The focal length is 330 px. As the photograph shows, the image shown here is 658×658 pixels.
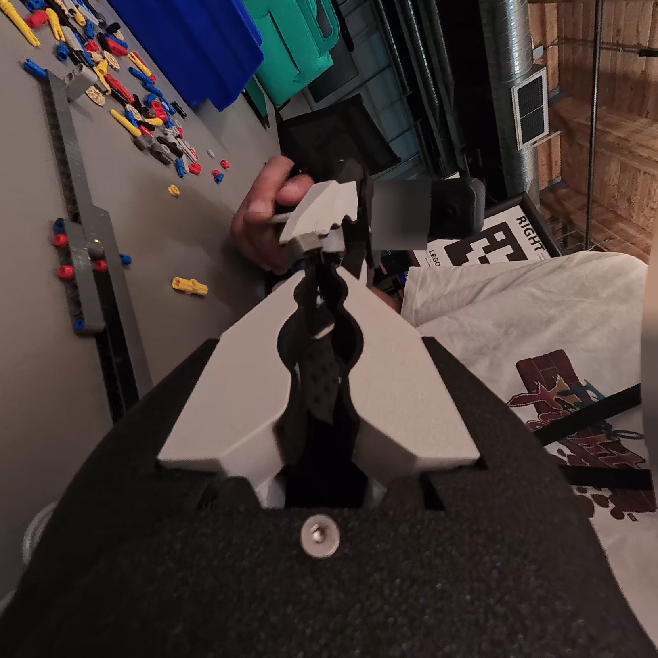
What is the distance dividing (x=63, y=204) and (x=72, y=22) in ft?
0.614

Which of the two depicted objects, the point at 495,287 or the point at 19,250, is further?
the point at 495,287

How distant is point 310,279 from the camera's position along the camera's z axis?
0.126m

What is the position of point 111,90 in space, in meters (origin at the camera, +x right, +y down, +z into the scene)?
(-0.155, -0.171, 0.220)

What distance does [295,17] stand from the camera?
97.4cm

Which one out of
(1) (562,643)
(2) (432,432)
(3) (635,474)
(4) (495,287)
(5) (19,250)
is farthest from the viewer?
(4) (495,287)

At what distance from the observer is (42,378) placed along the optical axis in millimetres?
112

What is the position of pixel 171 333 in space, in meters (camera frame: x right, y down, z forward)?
(-0.087, 0.001, 0.178)

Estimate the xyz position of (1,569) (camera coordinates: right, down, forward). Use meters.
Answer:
(-0.084, 0.061, 0.087)

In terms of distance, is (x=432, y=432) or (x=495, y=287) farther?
(x=495, y=287)

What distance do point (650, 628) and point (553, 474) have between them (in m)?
0.262

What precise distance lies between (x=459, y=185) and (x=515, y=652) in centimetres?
24.6

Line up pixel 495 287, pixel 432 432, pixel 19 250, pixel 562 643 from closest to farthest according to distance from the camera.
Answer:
pixel 562 643 → pixel 432 432 → pixel 19 250 → pixel 495 287

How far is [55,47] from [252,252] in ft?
0.567

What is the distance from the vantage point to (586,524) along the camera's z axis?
0.189 ft

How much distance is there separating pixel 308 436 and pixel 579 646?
0.634 feet

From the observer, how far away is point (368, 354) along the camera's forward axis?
0.298 ft

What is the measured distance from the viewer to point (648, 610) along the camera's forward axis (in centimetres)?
21.6

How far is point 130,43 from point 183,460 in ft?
1.325

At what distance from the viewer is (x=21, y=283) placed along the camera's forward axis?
4.64 inches

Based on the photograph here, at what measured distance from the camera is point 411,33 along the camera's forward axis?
15.285 ft

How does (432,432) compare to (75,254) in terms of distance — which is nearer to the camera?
(432,432)

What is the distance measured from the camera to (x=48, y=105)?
0.162 m
